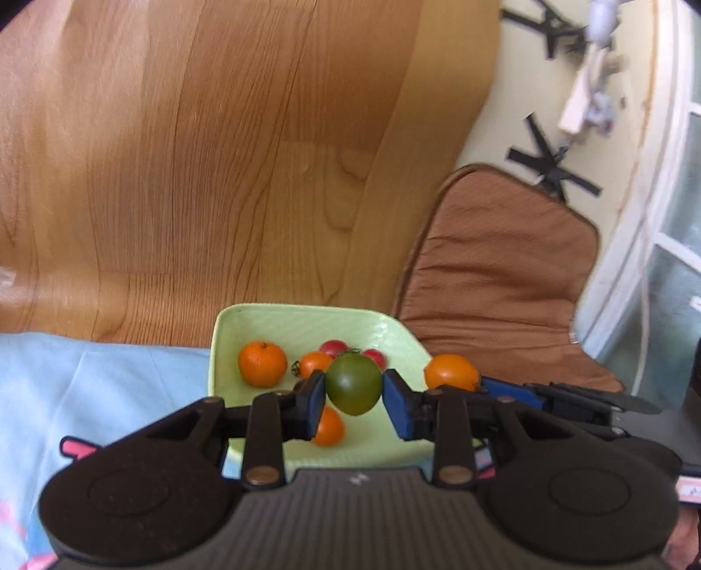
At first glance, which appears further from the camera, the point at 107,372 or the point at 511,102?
the point at 511,102

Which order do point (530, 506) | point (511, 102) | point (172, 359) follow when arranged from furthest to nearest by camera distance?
point (511, 102) → point (172, 359) → point (530, 506)

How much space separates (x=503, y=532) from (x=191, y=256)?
31.6 cm

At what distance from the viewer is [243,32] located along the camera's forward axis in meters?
0.176

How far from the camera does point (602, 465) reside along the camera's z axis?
4.9 centimetres

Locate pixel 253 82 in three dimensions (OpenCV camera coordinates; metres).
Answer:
(-0.083, -0.172, 0.204)

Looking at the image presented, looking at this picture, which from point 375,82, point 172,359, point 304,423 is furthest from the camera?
point 172,359

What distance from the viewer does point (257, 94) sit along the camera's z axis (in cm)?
21.2

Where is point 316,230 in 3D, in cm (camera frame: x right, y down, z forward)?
(-4.2, -6.9, 31.1)

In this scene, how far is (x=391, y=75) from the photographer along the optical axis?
0.226 metres

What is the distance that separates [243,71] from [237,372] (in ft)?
0.790

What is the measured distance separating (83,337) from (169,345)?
9.8 centimetres

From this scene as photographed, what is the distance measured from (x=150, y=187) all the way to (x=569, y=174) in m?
0.498

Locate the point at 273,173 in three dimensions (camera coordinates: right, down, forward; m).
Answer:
(-0.075, -0.112, 0.262)

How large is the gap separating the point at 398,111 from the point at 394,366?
23.0 cm

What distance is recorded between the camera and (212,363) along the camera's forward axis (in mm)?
196

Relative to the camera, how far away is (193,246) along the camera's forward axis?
278mm

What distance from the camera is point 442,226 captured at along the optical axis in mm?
334

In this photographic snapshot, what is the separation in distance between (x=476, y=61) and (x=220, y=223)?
284mm

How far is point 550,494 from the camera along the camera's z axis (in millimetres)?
47

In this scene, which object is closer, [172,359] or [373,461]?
[373,461]

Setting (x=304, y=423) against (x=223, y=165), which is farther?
(x=223, y=165)

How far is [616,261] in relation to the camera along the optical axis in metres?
0.463
